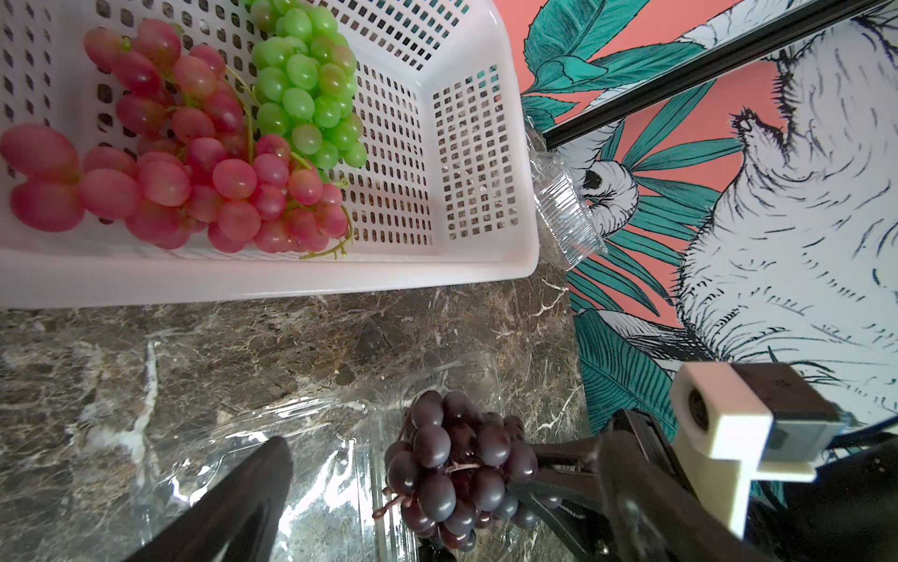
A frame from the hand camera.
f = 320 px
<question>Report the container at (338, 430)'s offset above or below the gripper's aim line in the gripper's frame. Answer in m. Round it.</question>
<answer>0.13 meters down</answer>
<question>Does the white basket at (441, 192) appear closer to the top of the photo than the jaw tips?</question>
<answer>yes</answer>
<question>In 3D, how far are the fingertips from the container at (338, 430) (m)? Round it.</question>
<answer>0.18 meters</answer>
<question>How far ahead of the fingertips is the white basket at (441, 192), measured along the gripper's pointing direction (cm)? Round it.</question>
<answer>30 centimeters</answer>
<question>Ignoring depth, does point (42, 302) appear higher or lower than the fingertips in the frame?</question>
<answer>higher</answer>
